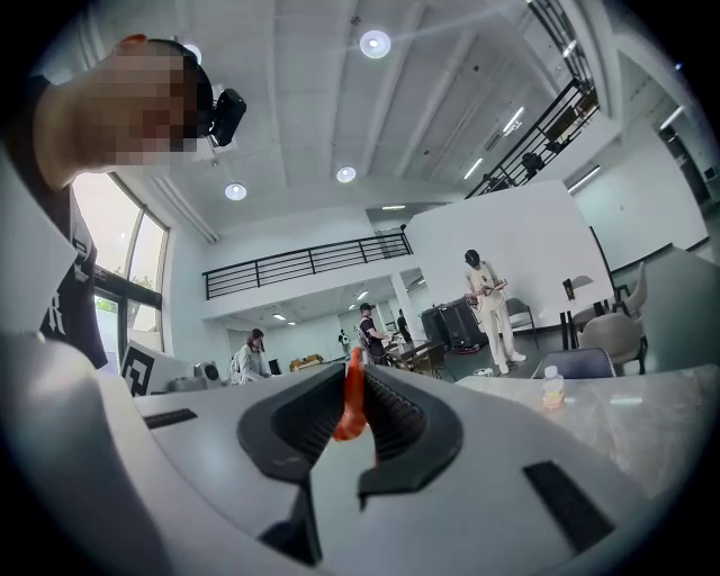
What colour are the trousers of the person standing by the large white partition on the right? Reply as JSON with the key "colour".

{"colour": "white"}

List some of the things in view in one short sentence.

There are gripper jaws, a small bottle, a table, chairs, several people, a balcony railing and ceiling lights.

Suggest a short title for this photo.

Gripper at work in a bright hall

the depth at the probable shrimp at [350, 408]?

0.10 m

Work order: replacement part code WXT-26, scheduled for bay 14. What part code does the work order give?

WXT-26

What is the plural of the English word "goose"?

Geese

